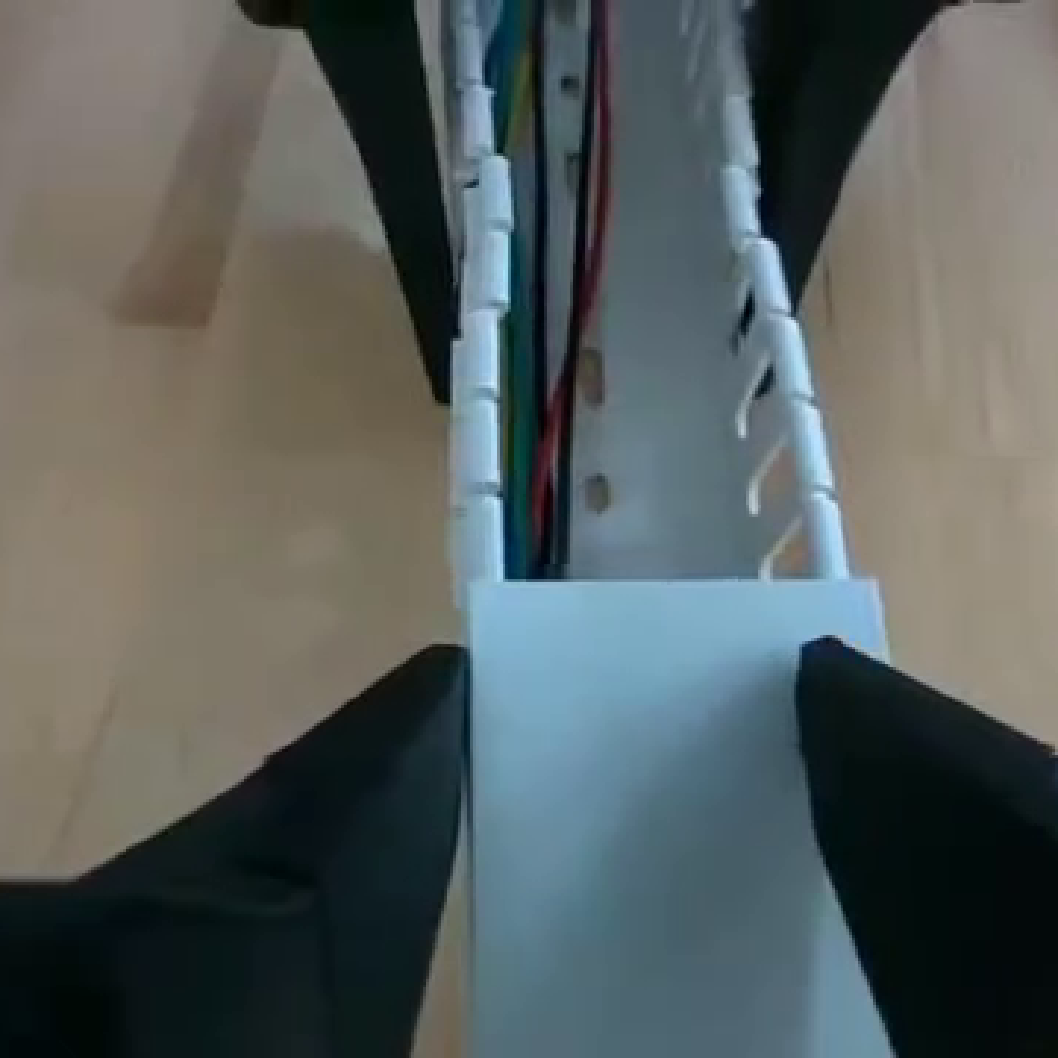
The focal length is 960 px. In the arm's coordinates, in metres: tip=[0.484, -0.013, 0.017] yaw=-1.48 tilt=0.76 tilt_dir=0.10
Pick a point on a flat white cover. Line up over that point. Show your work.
Flat white cover: at (662, 824)
Spot straight below the gripper: (663, 694)
Gap right in the picture ≈ 0.000 m
Gap up in the picture ≈ -0.014 m
Picture right, in the arm's axes = (cos(yaw), sin(yaw)) = (cos(-1.48), sin(-1.48)) = (0.091, -0.996)
Picture up, in the arm's axes = (-sin(yaw), cos(yaw)) = (0.996, 0.091)
Move = gap right × picture right + gap up × picture up = 0.000 × (0.091, -0.996) + (-0.014) × (0.996, 0.091) = (-0.014, -0.001) m
New position = tip + move = (0.484, -0.013) + (-0.014, -0.001) = (0.470, -0.014) m
Length of the move = √((-0.014)² + (-0.001)²) = 0.014 m
Lined up before the move (within 0.02 m)? 0.014 < 0.02, so yes
